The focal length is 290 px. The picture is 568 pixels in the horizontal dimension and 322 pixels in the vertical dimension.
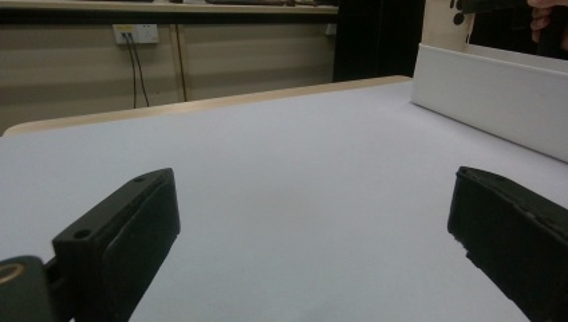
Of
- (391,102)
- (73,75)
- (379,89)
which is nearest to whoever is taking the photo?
(391,102)

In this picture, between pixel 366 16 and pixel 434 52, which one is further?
pixel 366 16

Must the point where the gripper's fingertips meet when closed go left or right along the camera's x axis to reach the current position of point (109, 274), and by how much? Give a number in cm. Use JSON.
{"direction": "left", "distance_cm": 4.6}

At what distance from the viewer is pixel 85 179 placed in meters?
0.266

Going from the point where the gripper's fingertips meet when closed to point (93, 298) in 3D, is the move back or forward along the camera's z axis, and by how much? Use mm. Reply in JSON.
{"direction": "back", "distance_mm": 54}

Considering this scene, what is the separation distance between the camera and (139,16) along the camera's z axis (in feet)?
3.060

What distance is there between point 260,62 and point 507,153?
4.743 feet

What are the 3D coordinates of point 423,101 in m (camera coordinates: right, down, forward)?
(0.223, -0.096, 0.463)

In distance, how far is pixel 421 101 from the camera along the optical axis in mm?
468

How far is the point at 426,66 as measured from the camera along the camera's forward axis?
442 millimetres

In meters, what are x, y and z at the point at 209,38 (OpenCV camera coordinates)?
(-0.368, -0.606, 1.428)

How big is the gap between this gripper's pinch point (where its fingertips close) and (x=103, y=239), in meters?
0.072

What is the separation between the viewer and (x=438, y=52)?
42.0 cm

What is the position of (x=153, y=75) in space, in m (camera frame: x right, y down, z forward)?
(-0.618, -0.404, 1.367)

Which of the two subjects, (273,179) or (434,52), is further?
(434,52)

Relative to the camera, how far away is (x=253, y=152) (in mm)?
323

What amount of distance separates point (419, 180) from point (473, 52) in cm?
30.8

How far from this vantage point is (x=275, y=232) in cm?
22.1

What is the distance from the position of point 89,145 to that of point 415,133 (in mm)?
398

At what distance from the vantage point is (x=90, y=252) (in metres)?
0.057

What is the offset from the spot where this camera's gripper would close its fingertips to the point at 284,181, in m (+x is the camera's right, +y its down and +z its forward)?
(-0.009, 0.012, 0.166)

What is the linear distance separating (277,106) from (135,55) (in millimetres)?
1131

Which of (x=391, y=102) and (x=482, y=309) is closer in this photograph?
(x=482, y=309)

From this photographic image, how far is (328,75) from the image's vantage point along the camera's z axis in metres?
1.929

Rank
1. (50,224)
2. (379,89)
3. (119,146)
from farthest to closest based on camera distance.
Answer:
(379,89)
(119,146)
(50,224)

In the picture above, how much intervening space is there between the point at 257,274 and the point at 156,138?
22.3cm

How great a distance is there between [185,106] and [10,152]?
0.772 feet
